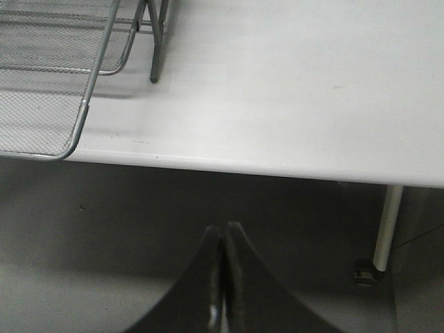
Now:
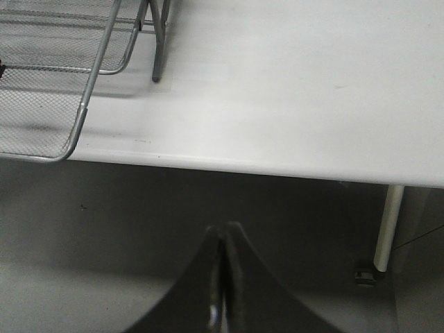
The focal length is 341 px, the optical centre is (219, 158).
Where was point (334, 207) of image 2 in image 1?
[333, 207]
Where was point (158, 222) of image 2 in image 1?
[157, 222]
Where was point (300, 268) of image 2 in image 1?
[299, 268]
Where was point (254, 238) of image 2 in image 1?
[254, 239]
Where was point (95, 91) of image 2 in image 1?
[94, 91]
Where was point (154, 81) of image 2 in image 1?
[152, 81]
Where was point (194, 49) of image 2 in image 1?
[192, 49]
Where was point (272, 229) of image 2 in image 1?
[272, 229]
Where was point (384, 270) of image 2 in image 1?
[384, 269]
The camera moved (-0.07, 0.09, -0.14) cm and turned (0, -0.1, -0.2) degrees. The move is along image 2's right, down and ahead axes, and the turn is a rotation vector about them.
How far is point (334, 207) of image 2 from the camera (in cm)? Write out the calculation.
In image 1: (333, 207)
Lens distortion: small
With the camera's turn undone = (333, 207) rotated by (0, 0.1, 0.2) degrees = (333, 207)
Shift in x = 333 - 334 = -1 px, too small to triangulate
Depth by eye ≈ 113.6 cm
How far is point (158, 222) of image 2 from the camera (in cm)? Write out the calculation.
In image 1: (157, 222)
Lens distortion: small
With the camera's turn undone = (157, 222) rotated by (0, 0.1, 0.2) degrees = (157, 222)
Shift in x = 157 - 158 = -1 px, too small to triangulate
Depth by eye ≈ 114.7 cm
